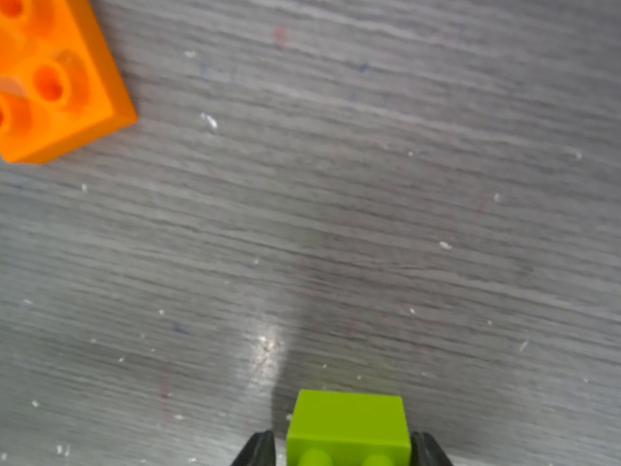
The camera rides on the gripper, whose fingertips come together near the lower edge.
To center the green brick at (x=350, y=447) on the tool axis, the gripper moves 0.001 meters left and 0.011 meters up.
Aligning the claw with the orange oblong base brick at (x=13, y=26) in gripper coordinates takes 0.073 meters left and 0.099 meters up.
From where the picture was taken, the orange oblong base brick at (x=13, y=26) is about 0.069 meters away.
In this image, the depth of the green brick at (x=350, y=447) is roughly 0.083 meters.
